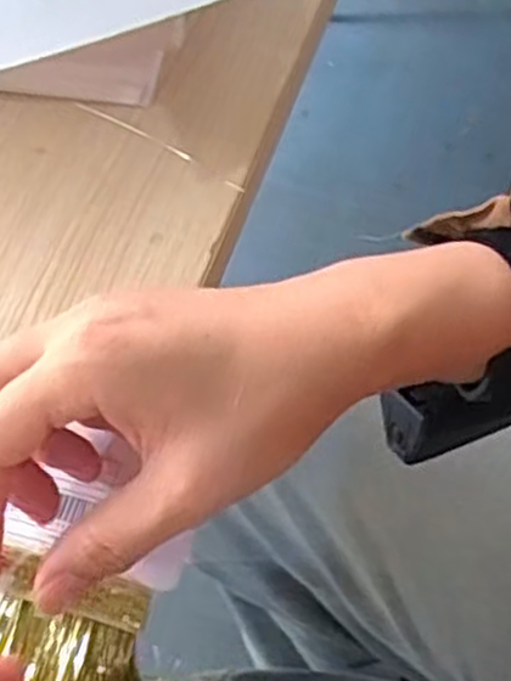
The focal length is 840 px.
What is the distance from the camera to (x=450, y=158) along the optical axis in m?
1.280

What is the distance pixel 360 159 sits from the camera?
1.275 metres

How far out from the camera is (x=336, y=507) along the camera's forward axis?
534 mm

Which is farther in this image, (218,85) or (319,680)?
(319,680)

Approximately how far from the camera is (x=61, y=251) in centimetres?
38.2

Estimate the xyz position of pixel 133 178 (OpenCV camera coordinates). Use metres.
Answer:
(-0.057, -0.077, 0.392)

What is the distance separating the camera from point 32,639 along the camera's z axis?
290 mm

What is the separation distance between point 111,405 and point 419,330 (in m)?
0.103

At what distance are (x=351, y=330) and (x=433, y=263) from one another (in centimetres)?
4.9

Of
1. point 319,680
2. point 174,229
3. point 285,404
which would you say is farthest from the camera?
point 319,680

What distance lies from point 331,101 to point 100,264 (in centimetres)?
103.1

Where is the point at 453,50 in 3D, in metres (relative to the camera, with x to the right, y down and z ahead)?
(0.334, -0.488, 1.358)

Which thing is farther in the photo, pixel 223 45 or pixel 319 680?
pixel 319 680

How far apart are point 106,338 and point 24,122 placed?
191 mm

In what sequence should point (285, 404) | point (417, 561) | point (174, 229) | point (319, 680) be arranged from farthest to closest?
1. point (319, 680)
2. point (417, 561)
3. point (174, 229)
4. point (285, 404)

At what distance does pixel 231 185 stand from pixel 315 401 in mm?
147

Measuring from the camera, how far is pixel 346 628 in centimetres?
56.8

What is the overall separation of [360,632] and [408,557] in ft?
0.263

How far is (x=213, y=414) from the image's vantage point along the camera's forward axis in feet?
0.861

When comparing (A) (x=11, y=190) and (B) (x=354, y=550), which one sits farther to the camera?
(B) (x=354, y=550)

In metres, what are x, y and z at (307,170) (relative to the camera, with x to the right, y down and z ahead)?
(0.080, -0.262, 1.278)

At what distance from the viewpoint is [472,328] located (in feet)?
0.971

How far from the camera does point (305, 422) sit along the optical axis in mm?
272
